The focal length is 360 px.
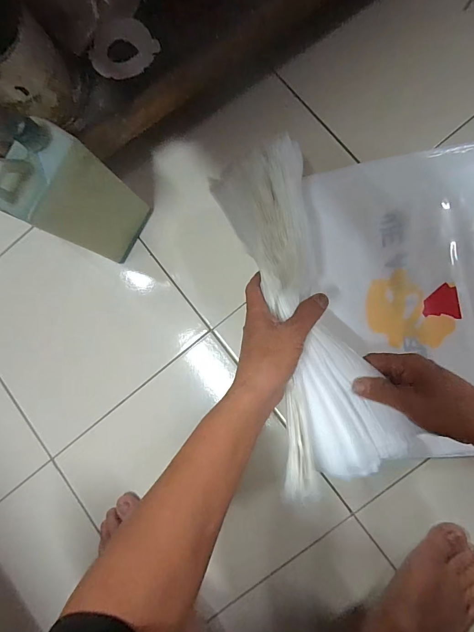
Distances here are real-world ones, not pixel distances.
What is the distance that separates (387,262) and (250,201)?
0.194m

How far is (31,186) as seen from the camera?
0.355 metres

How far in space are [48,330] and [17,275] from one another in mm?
100

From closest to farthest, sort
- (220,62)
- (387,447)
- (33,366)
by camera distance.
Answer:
(387,447)
(220,62)
(33,366)

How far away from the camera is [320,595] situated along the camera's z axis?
454mm

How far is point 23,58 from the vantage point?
1.082 feet

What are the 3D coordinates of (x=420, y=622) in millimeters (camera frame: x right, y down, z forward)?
(208, 348, 412)

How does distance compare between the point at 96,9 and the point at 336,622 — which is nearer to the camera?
the point at 96,9

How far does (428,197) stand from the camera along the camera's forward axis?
0.444 m

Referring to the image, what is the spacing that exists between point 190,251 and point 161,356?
162 mm

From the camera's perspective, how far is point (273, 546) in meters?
0.483

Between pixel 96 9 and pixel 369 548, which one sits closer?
pixel 96 9

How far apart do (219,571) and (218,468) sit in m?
0.290

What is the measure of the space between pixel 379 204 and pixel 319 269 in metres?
0.108

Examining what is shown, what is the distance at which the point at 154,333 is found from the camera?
1.796 feet

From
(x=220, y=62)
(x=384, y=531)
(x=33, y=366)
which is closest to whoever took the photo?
(x=220, y=62)

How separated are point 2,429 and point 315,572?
0.483 metres

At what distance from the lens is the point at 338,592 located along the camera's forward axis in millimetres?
450

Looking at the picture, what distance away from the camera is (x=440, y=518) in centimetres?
45.2

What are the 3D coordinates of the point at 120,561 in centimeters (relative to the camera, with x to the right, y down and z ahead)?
(-8.1, 17.2, 25.4)

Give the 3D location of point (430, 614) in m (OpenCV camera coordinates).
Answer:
(0.221, 0.340, 0.413)

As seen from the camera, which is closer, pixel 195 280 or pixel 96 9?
pixel 96 9

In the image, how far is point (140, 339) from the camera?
54.8 centimetres
